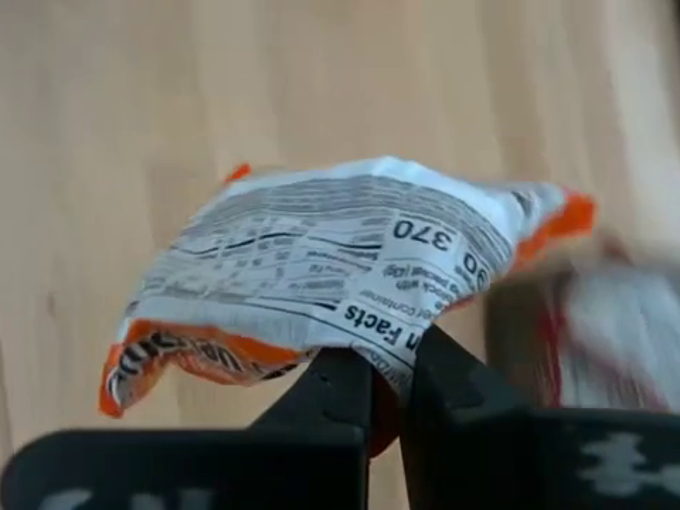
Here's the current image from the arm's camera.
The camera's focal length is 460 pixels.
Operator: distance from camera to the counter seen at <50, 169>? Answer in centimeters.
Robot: 28.7 centimeters
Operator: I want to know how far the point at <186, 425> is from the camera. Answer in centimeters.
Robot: 29.9 centimeters
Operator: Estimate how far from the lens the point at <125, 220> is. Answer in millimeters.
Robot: 297 millimeters
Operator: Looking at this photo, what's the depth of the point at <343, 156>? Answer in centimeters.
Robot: 34.5 centimeters
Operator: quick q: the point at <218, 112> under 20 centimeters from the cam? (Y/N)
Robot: N
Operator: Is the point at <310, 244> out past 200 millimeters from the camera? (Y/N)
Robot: N
